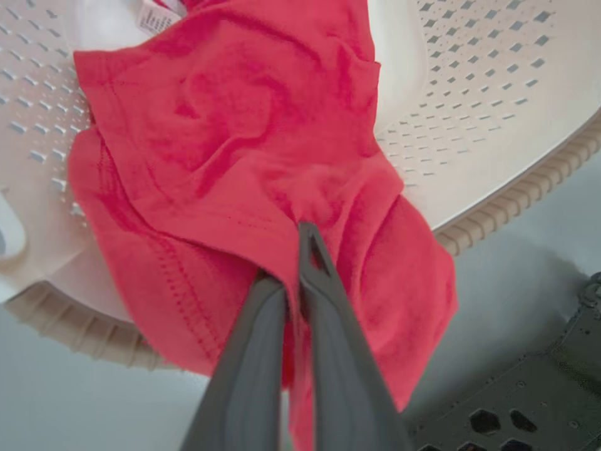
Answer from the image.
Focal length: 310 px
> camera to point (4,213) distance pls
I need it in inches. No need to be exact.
The depth is 3 in.
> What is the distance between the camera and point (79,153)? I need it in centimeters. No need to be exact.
The depth is 12 cm.
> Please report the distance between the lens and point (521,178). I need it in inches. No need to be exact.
Approximately 5 in.
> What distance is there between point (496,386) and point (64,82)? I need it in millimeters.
Around 411 mm, point to point.
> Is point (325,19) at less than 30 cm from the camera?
yes
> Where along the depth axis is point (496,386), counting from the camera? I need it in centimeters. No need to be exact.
I'd say 30 cm.
